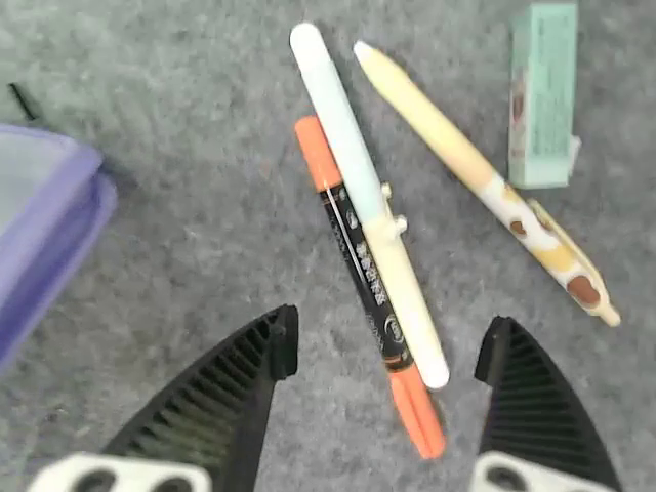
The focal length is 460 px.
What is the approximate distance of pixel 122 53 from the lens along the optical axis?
0.17 meters

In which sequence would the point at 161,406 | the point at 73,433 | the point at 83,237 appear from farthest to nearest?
1. the point at 73,433
2. the point at 83,237
3. the point at 161,406

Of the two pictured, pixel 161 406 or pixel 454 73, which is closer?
pixel 161 406

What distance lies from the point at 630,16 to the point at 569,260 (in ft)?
0.30

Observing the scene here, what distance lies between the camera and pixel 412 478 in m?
0.20

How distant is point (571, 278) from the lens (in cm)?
17.4

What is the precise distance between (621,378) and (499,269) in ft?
0.23

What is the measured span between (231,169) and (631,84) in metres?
0.15

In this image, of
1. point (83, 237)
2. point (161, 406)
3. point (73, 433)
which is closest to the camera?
point (161, 406)

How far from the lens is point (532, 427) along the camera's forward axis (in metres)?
0.09

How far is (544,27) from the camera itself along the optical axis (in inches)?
6.19

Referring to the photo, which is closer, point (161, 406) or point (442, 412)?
point (161, 406)

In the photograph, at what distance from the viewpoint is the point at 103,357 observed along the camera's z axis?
0.598ft

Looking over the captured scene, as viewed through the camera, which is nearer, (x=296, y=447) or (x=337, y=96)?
(x=337, y=96)

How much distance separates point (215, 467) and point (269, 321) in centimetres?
5.1

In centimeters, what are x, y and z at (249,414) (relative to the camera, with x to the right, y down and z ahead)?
(-1.8, 3.4, 9.5)

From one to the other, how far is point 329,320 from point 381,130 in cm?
7.6

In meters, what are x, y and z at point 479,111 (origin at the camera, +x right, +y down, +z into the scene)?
(0.053, -0.051, 0.173)

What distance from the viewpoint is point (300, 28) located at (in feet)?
0.53

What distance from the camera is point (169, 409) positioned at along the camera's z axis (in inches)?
3.51

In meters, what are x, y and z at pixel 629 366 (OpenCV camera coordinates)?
(0.121, 0.050, 0.192)

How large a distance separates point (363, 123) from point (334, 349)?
89 mm

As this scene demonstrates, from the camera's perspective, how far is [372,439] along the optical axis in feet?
0.63
